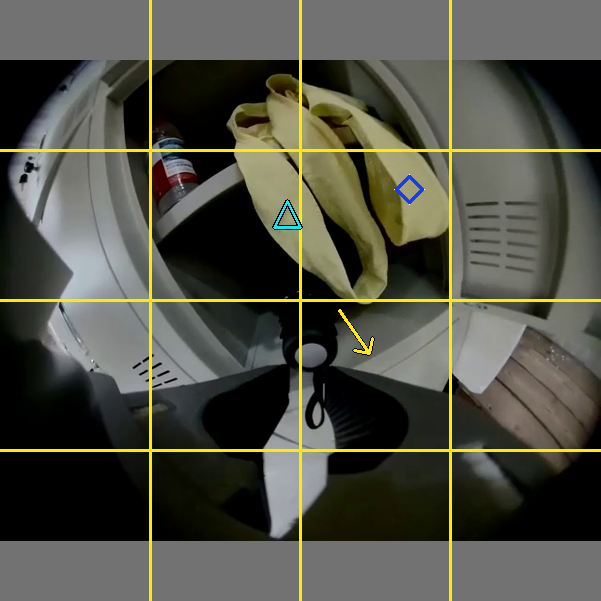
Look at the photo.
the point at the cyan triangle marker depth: 9.7 centimeters
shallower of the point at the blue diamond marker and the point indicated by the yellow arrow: the point at the blue diamond marker
